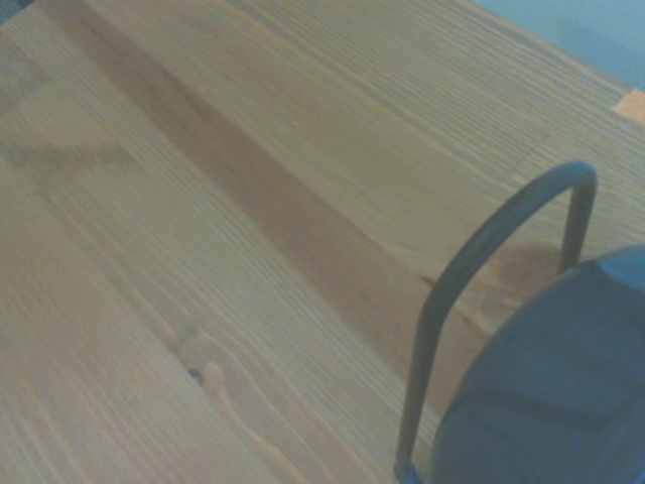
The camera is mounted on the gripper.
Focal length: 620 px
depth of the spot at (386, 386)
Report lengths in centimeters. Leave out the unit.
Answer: 23.0
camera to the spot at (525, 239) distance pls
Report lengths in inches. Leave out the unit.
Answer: 9.8
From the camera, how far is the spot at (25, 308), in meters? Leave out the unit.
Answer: 0.272
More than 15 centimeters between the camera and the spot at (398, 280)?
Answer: yes
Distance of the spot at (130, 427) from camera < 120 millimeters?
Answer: no
